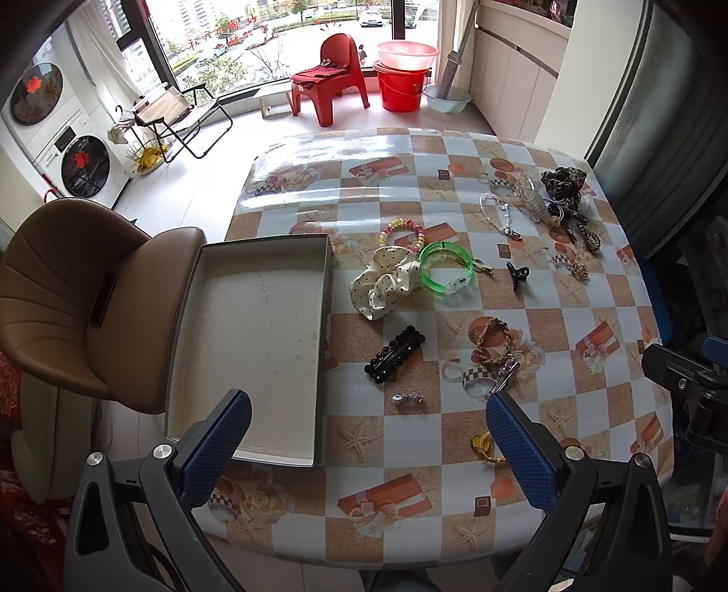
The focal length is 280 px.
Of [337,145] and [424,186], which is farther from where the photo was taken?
[337,145]

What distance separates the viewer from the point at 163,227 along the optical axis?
1.241m

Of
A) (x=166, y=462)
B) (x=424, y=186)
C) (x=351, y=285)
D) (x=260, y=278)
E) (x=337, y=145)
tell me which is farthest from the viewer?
(x=337, y=145)

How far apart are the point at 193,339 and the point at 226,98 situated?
220.1cm

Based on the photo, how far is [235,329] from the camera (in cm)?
35.5

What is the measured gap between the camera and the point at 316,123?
1.479 m

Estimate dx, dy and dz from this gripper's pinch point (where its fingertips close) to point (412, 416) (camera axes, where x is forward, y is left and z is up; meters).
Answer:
(0.175, -0.052, -0.087)

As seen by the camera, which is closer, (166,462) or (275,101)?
(166,462)

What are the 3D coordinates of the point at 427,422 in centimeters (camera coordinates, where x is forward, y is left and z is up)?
(30.1, -7.0, -12.9)

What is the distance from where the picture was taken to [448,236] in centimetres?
39.7

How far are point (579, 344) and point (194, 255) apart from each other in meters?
0.809

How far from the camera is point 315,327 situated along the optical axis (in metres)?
0.352

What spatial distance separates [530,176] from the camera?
0.441 meters

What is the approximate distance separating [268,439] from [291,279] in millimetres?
215

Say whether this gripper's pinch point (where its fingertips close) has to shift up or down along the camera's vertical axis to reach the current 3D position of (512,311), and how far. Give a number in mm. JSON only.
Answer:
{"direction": "up", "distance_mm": 35}

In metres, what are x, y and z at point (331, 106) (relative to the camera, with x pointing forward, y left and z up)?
(1.347, 0.214, 1.223)

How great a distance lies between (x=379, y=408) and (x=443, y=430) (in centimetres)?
8.0

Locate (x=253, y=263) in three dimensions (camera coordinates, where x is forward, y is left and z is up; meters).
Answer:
(0.393, 0.171, 0.071)

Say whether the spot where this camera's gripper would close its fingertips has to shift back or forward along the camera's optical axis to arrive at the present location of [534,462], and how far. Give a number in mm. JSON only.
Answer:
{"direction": "back", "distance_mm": 62}

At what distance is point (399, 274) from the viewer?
32.3cm

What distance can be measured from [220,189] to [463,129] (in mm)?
1468

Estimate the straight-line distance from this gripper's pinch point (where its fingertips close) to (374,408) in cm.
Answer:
19.8

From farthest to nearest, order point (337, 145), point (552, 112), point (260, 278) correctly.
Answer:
point (552, 112) > point (337, 145) > point (260, 278)

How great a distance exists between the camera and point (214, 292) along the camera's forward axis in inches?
14.98

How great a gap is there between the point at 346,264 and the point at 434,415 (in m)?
0.232

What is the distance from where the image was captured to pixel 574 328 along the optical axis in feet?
1.082

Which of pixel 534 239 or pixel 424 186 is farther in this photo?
pixel 424 186
